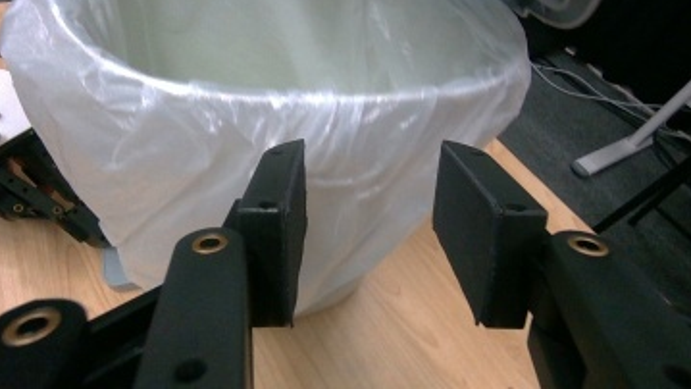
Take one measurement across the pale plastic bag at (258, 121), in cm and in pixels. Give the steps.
Real span ≈ 18.8 cm
Edge pixels: (31, 121), (511, 121)
Span in pixels = 511 - 31 = 480 px
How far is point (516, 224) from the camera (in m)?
0.07
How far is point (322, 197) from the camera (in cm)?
15.8
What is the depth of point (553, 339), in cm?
6.9
